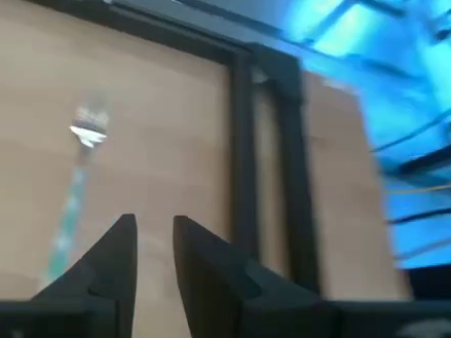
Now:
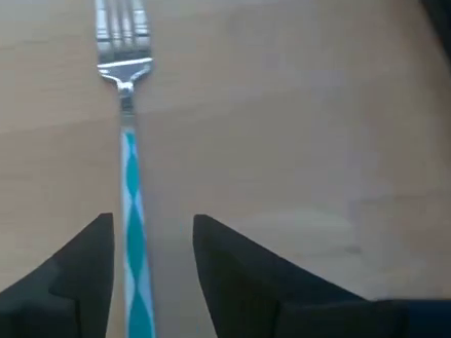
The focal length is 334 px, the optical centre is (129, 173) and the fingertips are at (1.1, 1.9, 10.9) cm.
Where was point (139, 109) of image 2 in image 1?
[91, 159]
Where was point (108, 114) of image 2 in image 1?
[69, 153]
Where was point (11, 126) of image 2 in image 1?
[11, 138]
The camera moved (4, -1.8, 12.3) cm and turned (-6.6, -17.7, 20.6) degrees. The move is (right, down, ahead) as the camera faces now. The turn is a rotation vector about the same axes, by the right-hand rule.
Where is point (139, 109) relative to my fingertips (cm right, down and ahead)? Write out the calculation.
Same point in image 1: (91, 159)
Lens distortion: small
With the camera's turn undone = (91, 159) rotated by (6.6, 17.7, -20.6) degrees = (184, 116)
Disparity in x = 184 - 139 = 45 px
Pixels from centre = 184 - 129 = 55 px
Depth = (focal length * move right - pixels from centre * move ahead) / disparity = (334 * 4 - 55 * 12.3) / 45 = (1336 - 676.5) / 45 = 659.5 / 45 = 14.7 cm
Right of the camera = (x - centre x) * depth / focal length = (139 - 129) * 14.7 / 334 = 0.4 cm
Down from the camera = (y - centre y) * depth / focal length = (109 - 173) * 14.7 / 334 = -2.8 cm
Offset = (right, down, depth) - fingertips = (0.4, -2.8, 14.7) - (1.1, 1.9, 10.9) = (-0.7, -4.7, 3.8) cm
Between the fingers? no
